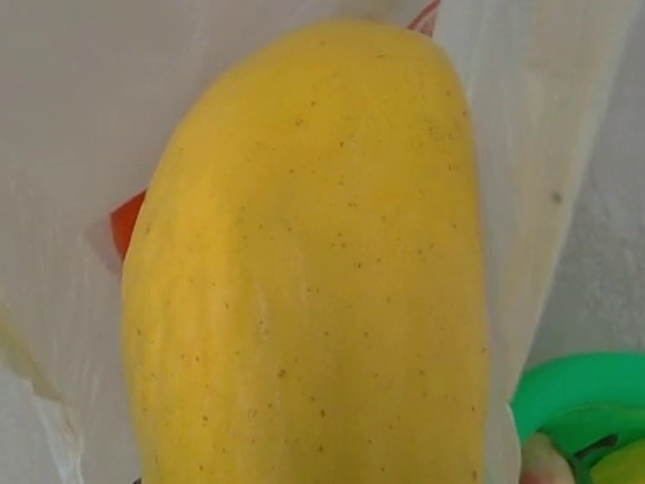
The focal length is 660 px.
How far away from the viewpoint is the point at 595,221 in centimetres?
34.2

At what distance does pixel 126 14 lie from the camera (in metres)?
0.28

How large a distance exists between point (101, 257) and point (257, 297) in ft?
0.62

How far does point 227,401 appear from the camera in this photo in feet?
0.25

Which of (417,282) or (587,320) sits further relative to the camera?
(587,320)

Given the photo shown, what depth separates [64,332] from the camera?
24.0cm

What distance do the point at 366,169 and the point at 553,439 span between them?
0.23m

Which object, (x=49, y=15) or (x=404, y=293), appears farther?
(x=49, y=15)

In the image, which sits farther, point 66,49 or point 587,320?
point 587,320

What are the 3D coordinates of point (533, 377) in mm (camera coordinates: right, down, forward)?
(66, 42, 205)

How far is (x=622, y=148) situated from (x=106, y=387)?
0.28 meters

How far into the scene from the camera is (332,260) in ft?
0.26

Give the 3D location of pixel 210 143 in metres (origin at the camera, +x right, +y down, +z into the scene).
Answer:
(-0.015, -0.013, 0.087)

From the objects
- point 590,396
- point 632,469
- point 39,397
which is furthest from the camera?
point 632,469

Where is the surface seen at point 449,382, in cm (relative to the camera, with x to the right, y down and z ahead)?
(1.5, 1.7, 7.9)

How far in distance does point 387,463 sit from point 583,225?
0.967 ft

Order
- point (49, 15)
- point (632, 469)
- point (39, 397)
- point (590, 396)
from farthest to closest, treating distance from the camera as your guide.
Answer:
1. point (632, 469)
2. point (49, 15)
3. point (39, 397)
4. point (590, 396)

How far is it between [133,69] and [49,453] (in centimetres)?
15.7

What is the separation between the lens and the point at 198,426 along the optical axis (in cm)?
7.6

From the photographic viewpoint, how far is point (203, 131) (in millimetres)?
89

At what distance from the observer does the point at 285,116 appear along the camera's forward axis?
8.6 centimetres

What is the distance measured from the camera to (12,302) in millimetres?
236

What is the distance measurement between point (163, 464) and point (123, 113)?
0.711ft
